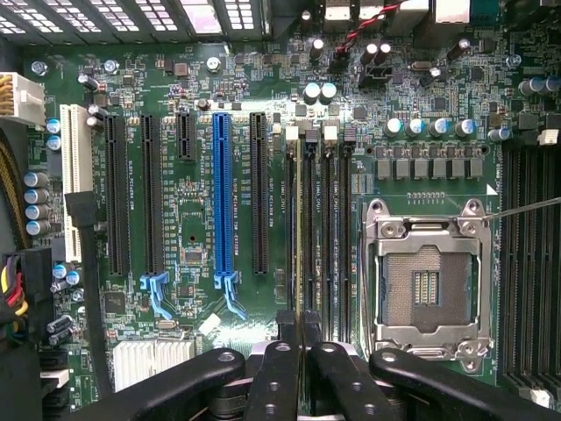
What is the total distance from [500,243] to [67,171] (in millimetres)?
247

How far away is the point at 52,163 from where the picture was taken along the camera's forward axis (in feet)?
0.640

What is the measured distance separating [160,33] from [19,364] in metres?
0.185

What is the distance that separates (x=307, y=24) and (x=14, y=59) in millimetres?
168

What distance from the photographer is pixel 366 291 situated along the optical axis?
0.192 m

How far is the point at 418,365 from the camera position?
97mm

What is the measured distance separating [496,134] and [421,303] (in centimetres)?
10.5

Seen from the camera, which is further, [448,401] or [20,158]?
[20,158]

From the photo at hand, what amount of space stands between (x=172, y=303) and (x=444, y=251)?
16.0 cm

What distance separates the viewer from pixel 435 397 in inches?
3.44

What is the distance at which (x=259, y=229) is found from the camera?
196 mm

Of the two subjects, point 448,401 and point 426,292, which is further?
point 426,292

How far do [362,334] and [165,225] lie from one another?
131 mm

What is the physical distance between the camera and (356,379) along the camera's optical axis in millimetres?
89

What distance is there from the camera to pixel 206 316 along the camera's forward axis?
20.3 centimetres

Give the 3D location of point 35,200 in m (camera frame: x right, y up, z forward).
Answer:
(-0.138, 0.008, 0.193)

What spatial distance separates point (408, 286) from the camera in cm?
19.8

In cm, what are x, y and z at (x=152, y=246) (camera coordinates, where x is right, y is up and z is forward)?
(-7.1, -1.8, 19.3)

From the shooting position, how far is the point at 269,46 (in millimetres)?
196

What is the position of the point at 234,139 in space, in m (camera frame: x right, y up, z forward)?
(-0.026, 0.043, 0.198)

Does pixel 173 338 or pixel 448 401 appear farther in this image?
pixel 173 338
